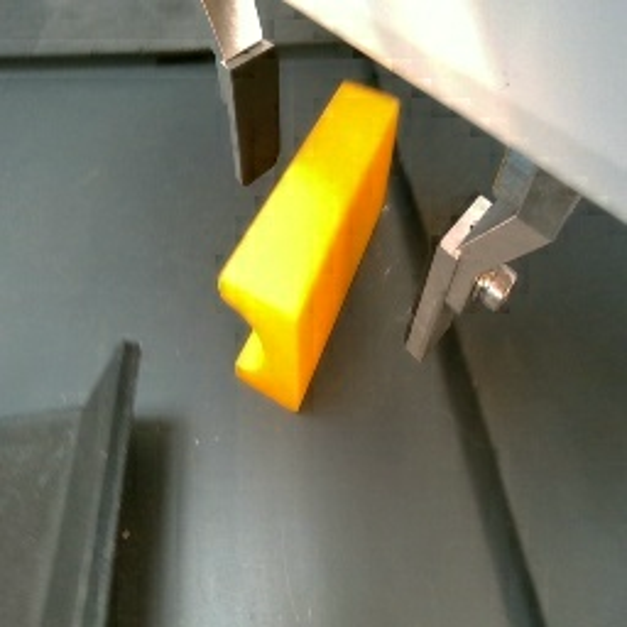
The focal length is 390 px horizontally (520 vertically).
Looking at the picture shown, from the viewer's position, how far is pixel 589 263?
0.424 feet

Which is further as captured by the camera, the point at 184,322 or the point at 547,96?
the point at 184,322

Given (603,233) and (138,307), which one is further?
(138,307)

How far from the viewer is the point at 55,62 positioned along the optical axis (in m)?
0.27

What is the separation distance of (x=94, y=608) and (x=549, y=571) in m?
0.12

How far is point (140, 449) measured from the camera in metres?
0.14

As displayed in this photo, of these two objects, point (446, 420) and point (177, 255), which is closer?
point (446, 420)

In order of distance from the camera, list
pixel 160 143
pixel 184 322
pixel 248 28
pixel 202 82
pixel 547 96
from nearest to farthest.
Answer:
pixel 547 96
pixel 248 28
pixel 184 322
pixel 160 143
pixel 202 82

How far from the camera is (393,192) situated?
0.21 m

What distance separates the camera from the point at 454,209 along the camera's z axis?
0.17m

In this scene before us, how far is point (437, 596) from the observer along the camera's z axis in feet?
0.40

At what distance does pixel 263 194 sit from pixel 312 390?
94mm

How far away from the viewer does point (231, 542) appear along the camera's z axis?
0.424 ft

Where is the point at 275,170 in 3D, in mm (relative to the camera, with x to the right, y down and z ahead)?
(-18, -63, 219)

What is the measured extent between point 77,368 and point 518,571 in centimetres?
17.6

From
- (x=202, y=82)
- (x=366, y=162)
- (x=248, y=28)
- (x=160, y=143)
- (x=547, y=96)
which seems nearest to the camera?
(x=547, y=96)

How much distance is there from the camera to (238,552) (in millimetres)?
128

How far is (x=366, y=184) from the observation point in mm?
150

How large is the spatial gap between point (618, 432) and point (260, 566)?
114mm

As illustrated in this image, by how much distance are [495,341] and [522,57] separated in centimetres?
9.9

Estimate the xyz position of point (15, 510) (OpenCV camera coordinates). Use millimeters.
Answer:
(-97, 49, 127)

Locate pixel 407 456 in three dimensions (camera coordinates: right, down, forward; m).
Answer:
(0.038, 0.040, 0.144)

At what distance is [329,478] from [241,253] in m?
0.07
